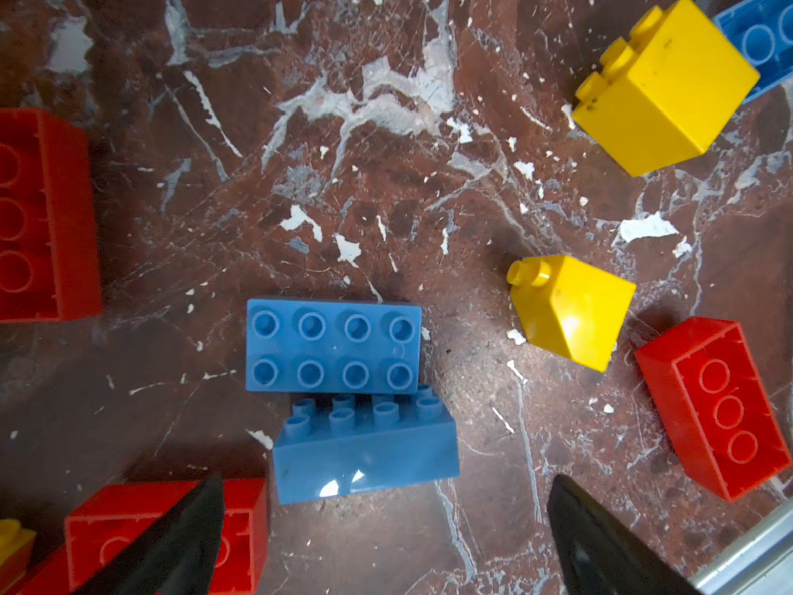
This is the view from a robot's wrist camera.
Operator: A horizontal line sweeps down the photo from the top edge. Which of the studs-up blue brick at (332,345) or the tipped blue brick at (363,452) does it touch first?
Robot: the studs-up blue brick
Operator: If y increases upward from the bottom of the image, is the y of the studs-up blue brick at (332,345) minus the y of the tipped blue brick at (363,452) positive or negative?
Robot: positive
